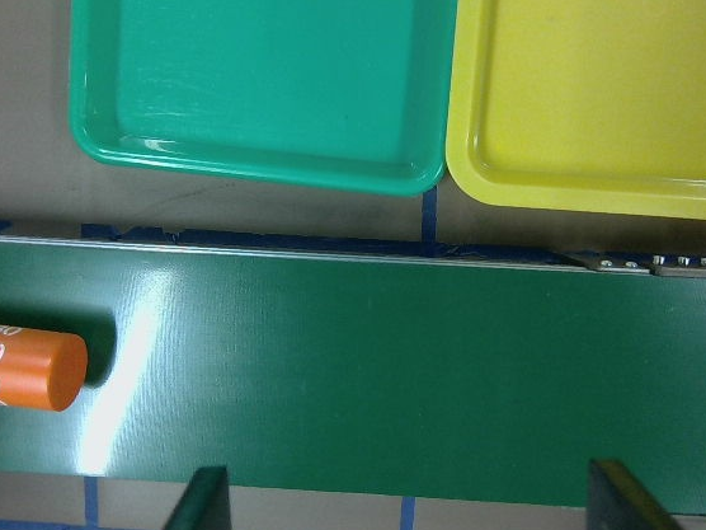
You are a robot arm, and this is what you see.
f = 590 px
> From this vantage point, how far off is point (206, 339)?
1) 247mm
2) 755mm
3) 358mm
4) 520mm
3
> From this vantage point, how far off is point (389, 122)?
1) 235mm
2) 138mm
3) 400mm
3
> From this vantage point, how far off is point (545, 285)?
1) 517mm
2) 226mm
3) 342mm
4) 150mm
3
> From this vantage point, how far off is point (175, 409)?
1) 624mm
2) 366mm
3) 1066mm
2
